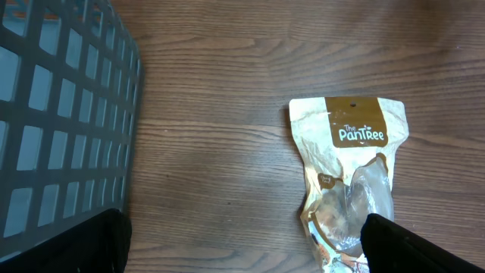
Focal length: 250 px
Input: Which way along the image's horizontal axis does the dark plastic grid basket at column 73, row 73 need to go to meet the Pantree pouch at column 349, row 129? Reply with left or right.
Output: Right.
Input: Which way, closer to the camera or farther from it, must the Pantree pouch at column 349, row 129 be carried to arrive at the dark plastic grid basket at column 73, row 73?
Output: Closer.
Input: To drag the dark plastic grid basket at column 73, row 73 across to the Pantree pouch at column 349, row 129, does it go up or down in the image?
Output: Down.
